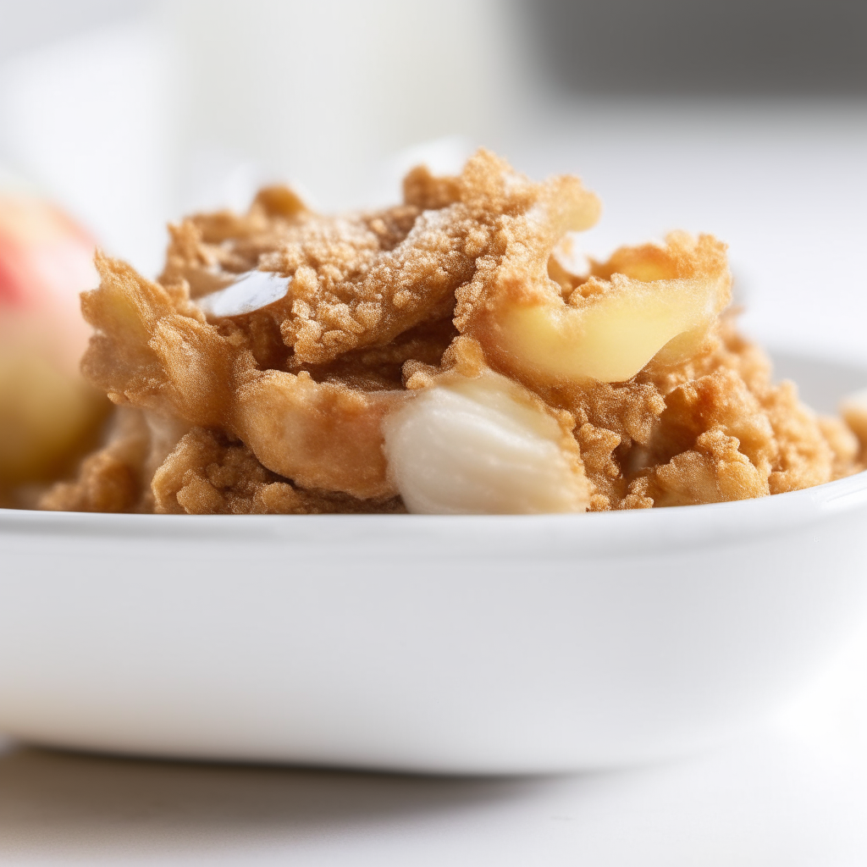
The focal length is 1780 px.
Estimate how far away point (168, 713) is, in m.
0.278
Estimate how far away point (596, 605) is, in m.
0.257
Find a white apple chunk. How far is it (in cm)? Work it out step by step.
Position in the image: (482, 452)
Edges: (383, 431), (582, 471)
Size in the image = √((582 - 383)² + (471 - 431)²) = 203 px
True size ≈ 3.1 cm
Distance from the camera = focal length × true size / size in the image = 1780 × 3.1 / 203 = 27.2 cm
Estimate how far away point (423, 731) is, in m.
0.273
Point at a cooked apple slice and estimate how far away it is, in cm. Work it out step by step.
Position in the image: (616, 313)
Edges: (499, 353), (729, 277)
Size in the image = √((729 - 499)² + (353 - 277)²) = 242 px
True size ≈ 3.7 cm
Distance from the camera = focal length × true size / size in the image = 1780 × 3.7 / 242 = 27.2 cm
